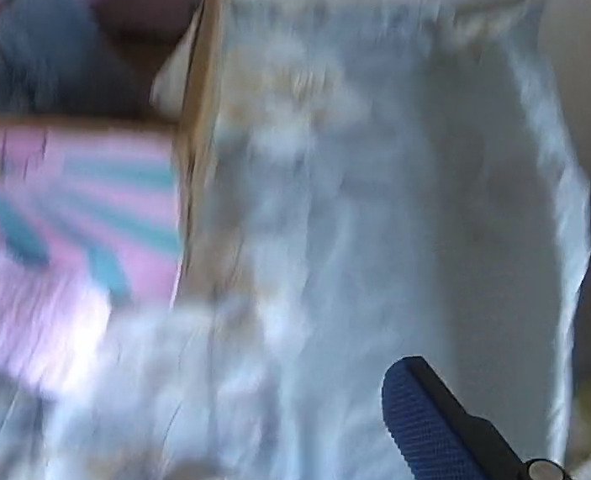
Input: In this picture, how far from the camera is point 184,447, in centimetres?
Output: ~20.9 centimetres
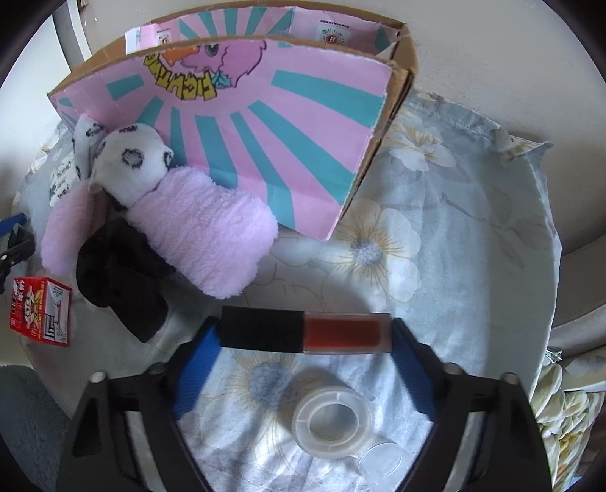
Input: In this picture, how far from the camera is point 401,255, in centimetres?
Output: ~14.0 centimetres
